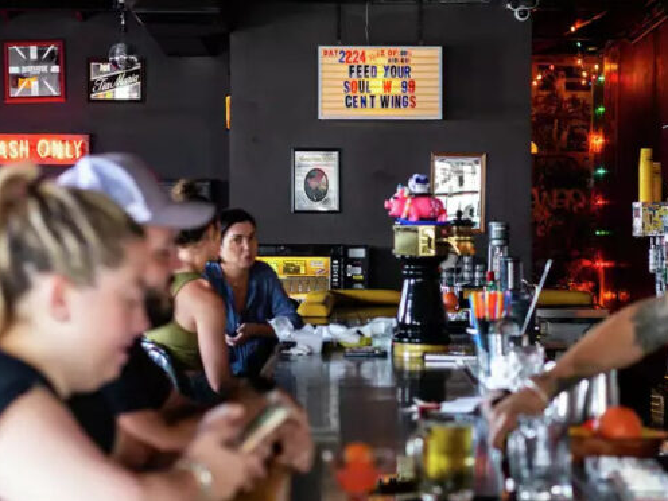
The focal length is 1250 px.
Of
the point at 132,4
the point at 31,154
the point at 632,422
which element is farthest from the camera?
the point at 31,154

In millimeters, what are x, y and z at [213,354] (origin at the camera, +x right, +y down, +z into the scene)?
(-423, 368, 4410)

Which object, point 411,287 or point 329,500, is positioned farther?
point 411,287

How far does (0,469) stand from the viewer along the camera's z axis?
1.49m

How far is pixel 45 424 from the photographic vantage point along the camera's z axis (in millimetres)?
1491

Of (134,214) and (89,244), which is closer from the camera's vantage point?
(89,244)

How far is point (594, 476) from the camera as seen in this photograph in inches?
89.1

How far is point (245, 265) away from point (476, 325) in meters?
2.14

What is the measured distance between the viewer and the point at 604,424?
2386 millimetres

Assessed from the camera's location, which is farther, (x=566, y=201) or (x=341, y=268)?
(x=566, y=201)

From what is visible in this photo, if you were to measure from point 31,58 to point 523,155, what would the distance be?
5.28 meters

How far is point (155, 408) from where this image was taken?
3.21 m

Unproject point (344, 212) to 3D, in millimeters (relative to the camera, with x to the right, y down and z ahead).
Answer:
(94, -345, 11273)

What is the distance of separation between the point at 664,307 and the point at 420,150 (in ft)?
28.5

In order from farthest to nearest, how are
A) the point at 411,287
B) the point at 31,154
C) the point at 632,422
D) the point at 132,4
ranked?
the point at 31,154 → the point at 132,4 → the point at 411,287 → the point at 632,422

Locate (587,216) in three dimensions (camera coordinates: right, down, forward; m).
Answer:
(3.06, -0.42, 14.89)

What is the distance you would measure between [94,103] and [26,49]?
0.87m

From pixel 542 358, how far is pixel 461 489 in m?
1.17

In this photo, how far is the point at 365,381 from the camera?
392 centimetres

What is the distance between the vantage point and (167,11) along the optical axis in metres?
9.96

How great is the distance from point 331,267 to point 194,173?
9.32 feet

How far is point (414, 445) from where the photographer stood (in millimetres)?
2094

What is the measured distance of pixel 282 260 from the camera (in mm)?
10799
